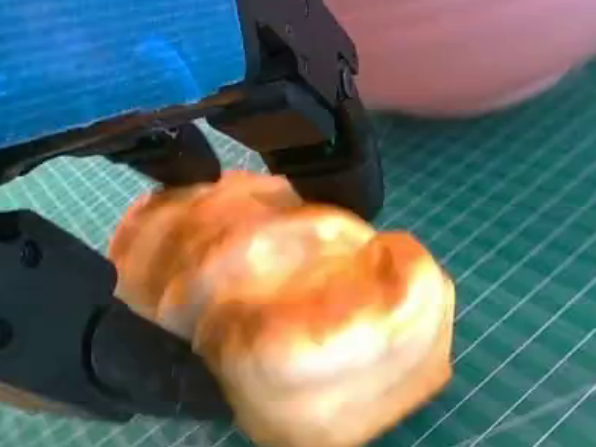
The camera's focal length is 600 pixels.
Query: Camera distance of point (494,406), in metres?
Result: Roughly 0.137 metres.
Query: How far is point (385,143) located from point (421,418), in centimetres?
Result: ~12.0 centimetres
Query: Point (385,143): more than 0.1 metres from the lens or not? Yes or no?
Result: yes
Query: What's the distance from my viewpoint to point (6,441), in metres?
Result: Its depth is about 0.178 metres.
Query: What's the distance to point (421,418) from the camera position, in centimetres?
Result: About 14.1 centimetres.
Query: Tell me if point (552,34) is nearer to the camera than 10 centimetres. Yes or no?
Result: no
